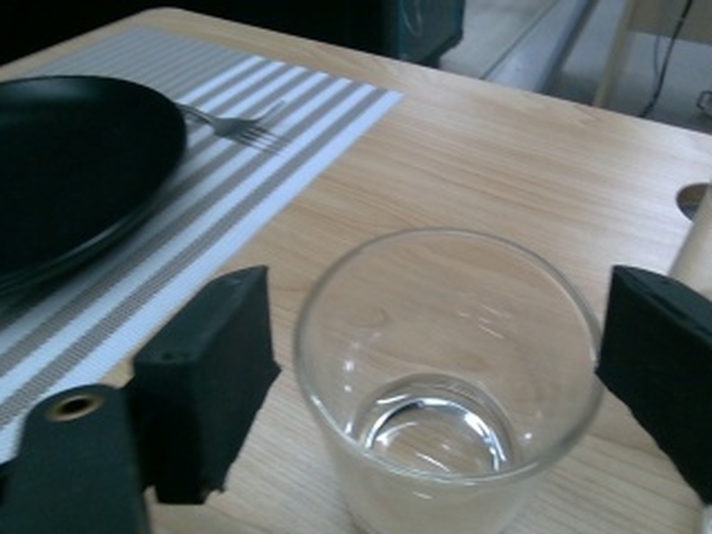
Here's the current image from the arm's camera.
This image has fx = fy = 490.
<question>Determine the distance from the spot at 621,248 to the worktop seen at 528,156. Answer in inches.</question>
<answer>3.6 in</answer>
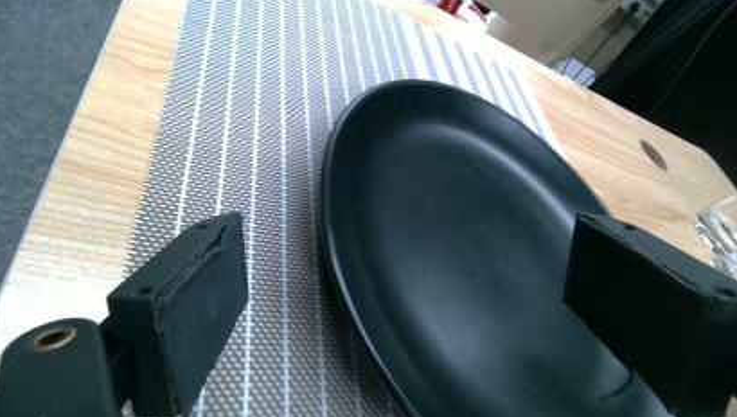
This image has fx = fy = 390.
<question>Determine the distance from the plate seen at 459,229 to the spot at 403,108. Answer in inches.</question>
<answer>2.7 in</answer>
